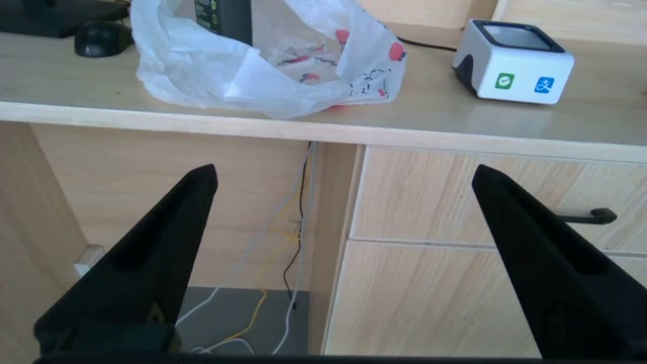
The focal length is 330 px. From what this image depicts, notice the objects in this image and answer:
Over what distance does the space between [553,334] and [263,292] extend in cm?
118.6

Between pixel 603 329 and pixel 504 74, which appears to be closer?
pixel 603 329

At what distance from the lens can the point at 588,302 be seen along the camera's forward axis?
2.82 inches

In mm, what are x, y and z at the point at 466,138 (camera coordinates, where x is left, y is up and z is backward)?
(-137, 48, -310)

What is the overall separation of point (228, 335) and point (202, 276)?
0.757 ft

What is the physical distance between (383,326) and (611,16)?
0.79 m

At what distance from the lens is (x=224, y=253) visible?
3.622 feet

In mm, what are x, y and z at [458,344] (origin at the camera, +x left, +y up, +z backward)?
(-240, -272, -572)

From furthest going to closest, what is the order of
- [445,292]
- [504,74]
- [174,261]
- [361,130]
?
[445,292] → [504,74] → [361,130] → [174,261]

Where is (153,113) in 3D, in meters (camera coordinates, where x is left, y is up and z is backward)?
(0.149, 0.066, -0.291)

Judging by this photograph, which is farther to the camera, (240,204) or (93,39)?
(240,204)

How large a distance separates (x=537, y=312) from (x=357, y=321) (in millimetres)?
455

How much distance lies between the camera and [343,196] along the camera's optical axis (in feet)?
1.30

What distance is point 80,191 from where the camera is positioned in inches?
37.80

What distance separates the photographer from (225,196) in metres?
0.95

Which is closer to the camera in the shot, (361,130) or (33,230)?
(361,130)

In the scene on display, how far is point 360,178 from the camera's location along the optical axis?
1.112 ft

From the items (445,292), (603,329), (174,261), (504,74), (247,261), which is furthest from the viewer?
(247,261)

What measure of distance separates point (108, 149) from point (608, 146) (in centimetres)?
100.5

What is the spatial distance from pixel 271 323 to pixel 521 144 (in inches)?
40.07

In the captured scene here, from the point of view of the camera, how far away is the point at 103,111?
0.953 feet

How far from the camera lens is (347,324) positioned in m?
0.51

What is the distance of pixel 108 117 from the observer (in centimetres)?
29.2
